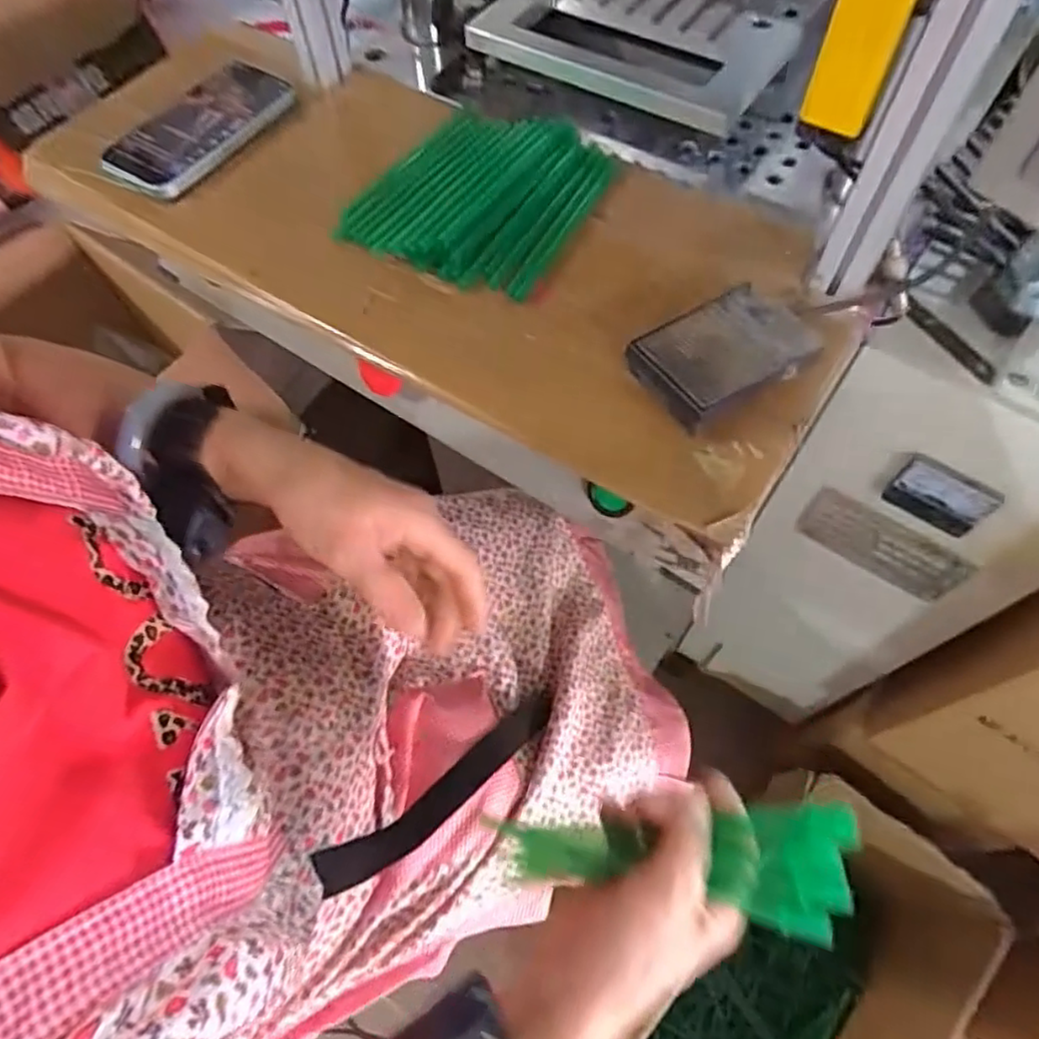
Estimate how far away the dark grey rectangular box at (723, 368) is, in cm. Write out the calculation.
Opposite edges: (652, 392), (795, 310)
Actual size ≈ 10.0 cm
Size in the image = √((795 - 652)² + (392 - 310)²) = 165 px
Focal length ≈ 660 px
Distance from the camera = focal length × actual size / size in the image = 660 × 10.0 / 165 = 40.0 cm
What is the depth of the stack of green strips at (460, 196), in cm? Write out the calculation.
Opposite edges: (553, 120), (439, 280)
Actual size ≈ 14.8 cm
Size in the image = √((553 - 439)² + (280 - 120)²) = 196 px
Distance from the camera = focal length × actual size / size in the image = 660 × 14.8 / 196 = 49.8 cm
